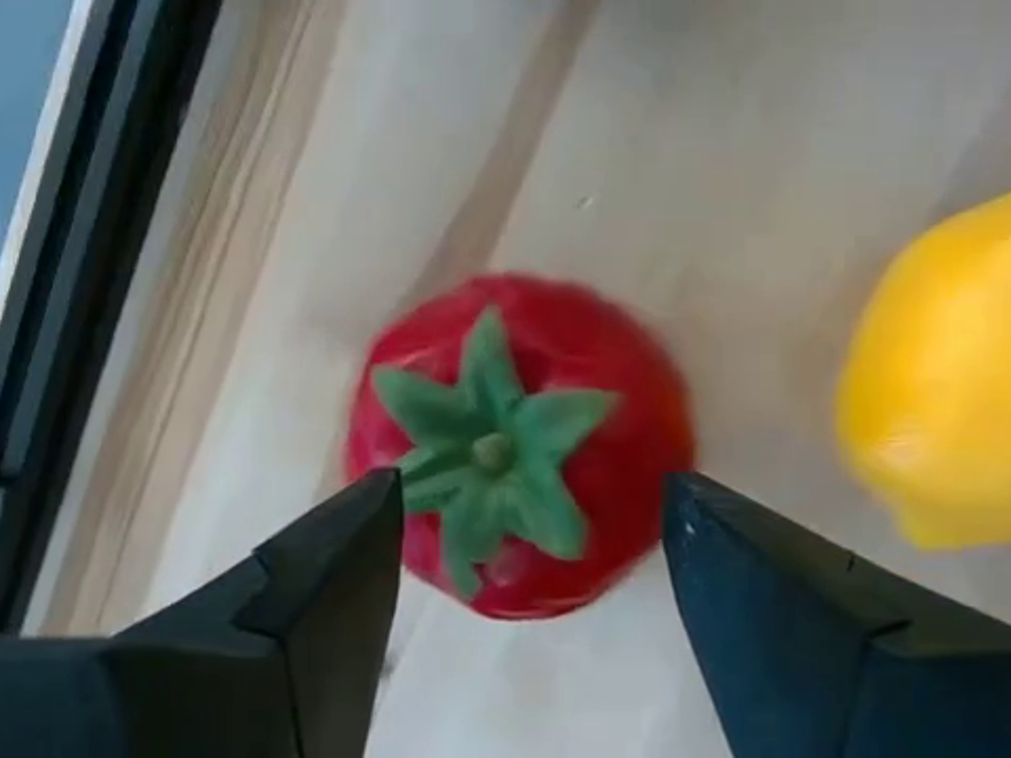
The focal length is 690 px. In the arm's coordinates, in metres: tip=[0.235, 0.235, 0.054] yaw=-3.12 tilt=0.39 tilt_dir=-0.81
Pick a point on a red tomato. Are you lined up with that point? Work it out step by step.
Red tomato: pixel (517, 447)
Spot straight below the gripper: (541, 503)
Gap right in the image ≈ -0.005 m
Gap up in the image ≈ 0.009 m
Image right, in the arm's axes = (cos(yaw), sin(yaw)) = (cos(-3.12), sin(-3.12)) = (-1.000, -0.022)
Image up, in the arm's axes = (-sin(yaw), cos(yaw)) = (0.022, -1.000)
Move = gap right × image right + gap up × image up = -0.005 × (-1.000, -0.022) + 0.009 × (0.022, -1.000) = (0.005, -0.009) m
New position = tip + move = (0.235, 0.235) + (0.005, -0.009) = (0.240, 0.226) m
Distance to move = √(0.005² + (-0.009)²) = 0.010 m
Lined up (within 0.02 m)? 0.010 < 0.02, so yes
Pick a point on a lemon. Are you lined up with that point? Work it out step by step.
Lemon: pixel (1007, 361)
Spot straight below the gripper: (541, 503)
Gap right in the image ≈ 0.072 m
Gap up in the image ≈ 0.022 m
Image right, in the arm's axes = (cos(yaw), sin(yaw)) = (cos(-3.12), sin(-3.12)) = (-1.000, -0.022)
Image up, in the arm's axes = (-sin(yaw), cos(yaw)) = (0.022, -1.000)
Move = gap right × image right + gap up × image up = 0.072 × (-1.000, -0.022) + 0.022 × (0.022, -1.000) = (-0.072, -0.024) m
New position = tip + move = (0.235, 0.235) + (-0.072, -0.024) = (0.163, 0.211) m
Distance to move = √((-0.072)² + (-0.024)²) = 0.076 m
Lined up (within 0.02 m)? 0.076 ≥ 0.02, so no
